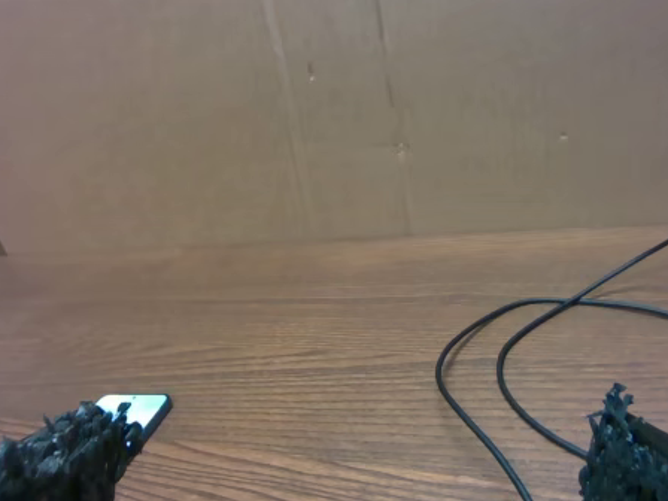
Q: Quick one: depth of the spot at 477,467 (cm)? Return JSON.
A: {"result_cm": 30.1}
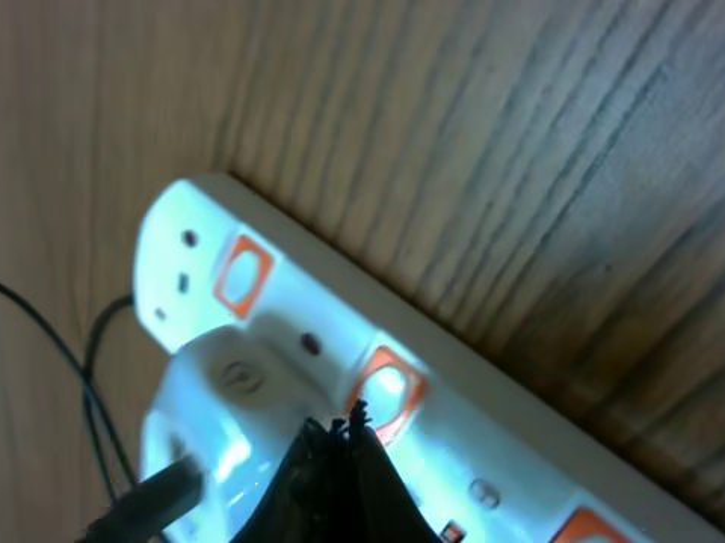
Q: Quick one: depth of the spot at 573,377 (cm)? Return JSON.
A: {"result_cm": 11.4}
